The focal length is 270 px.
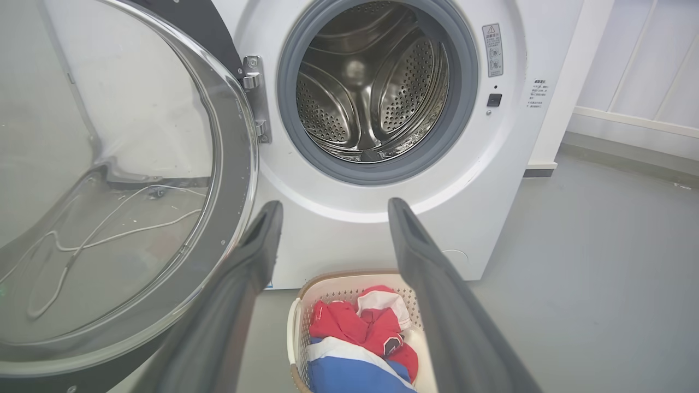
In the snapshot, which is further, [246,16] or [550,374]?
[550,374]

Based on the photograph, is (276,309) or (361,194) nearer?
(361,194)

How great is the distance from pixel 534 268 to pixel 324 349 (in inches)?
26.48

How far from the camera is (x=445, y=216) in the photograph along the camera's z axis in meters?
0.574

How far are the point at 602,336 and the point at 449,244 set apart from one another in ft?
1.394

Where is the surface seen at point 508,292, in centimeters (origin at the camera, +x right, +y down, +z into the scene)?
(43.0, 27.5, 69.8)

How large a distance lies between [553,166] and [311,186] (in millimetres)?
1280

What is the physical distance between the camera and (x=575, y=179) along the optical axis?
1236mm

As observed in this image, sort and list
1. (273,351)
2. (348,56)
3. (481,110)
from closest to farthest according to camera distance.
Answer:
(481,110), (273,351), (348,56)

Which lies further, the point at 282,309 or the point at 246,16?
the point at 282,309

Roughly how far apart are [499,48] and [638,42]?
1.684 metres

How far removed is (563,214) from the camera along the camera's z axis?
3.284 ft

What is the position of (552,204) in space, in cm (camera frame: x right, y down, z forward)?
(83.5, 6.0, 105.9)

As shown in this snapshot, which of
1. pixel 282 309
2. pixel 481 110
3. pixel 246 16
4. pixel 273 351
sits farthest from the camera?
pixel 282 309

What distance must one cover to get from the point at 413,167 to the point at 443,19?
0.254 meters

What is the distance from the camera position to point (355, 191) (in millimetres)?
548

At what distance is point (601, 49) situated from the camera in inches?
56.17

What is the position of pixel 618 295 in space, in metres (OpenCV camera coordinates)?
(0.737, 0.288, 0.682)

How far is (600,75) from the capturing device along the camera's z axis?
1483mm

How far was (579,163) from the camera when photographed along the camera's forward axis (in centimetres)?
139.2

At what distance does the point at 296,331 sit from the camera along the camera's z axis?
0.447 meters

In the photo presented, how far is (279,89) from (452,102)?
309 millimetres

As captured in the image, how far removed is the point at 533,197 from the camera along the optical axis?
1108mm
